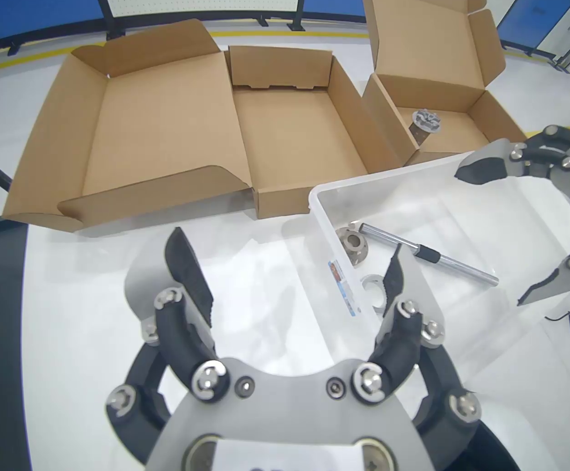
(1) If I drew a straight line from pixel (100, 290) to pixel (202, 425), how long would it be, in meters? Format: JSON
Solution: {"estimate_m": 0.274}
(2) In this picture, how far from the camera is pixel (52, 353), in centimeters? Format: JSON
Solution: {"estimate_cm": 21.1}
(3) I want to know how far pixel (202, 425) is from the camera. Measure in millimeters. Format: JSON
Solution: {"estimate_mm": 54}
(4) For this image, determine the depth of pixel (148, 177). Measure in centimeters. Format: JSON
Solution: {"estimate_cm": 27.1}
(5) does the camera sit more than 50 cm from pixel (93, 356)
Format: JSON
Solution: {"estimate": false}
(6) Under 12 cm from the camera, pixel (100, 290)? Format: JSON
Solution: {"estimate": false}
